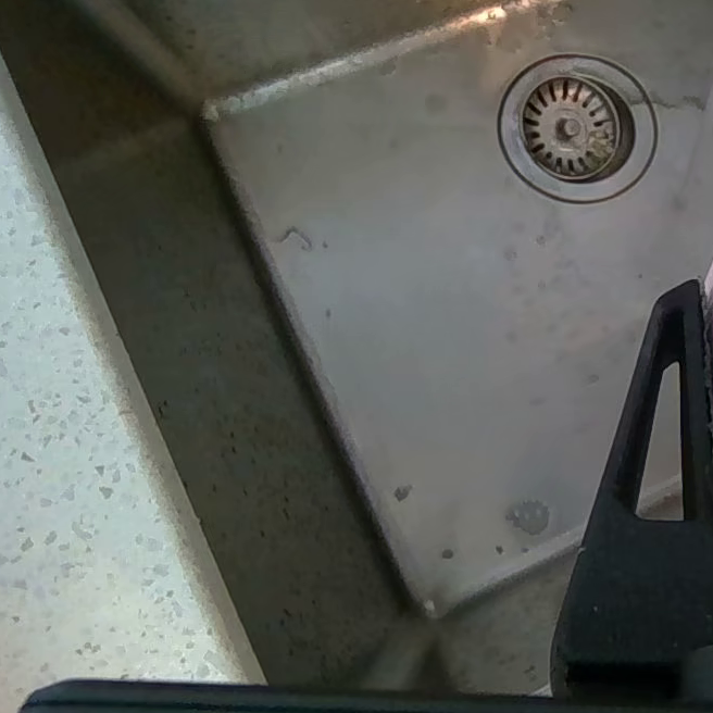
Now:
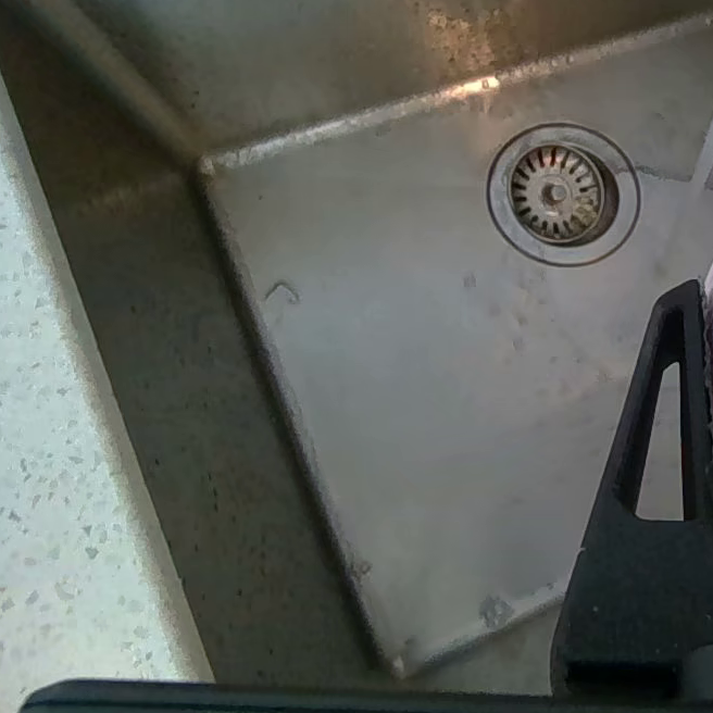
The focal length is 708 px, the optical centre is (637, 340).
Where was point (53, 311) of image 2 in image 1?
[50, 249]
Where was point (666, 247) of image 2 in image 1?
[684, 180]
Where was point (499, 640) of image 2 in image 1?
[525, 582]
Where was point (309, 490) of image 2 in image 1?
[332, 437]
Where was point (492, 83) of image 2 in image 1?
[499, 13]
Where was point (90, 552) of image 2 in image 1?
[105, 492]
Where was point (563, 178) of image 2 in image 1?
[576, 112]
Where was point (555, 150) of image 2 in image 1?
[567, 82]
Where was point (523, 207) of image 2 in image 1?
[536, 143]
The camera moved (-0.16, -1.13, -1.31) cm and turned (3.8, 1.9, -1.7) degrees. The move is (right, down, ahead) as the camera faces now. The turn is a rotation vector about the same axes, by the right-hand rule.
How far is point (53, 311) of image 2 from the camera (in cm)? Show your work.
Same point in image 1: (50, 249)
Lens distortion: too large to triangulate
Depth by eye ~ 25.3 cm
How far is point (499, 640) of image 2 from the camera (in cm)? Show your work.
Same point in image 1: (525, 582)
Lens distortion: small
With the camera's turn undone = (525, 582) rotated by (-3.8, -1.9, 1.7) degrees = (490, 633)
Parallax in x = 490 - 499 = -9 px, too small to triangulate
Depth by eye ~ 44.5 cm
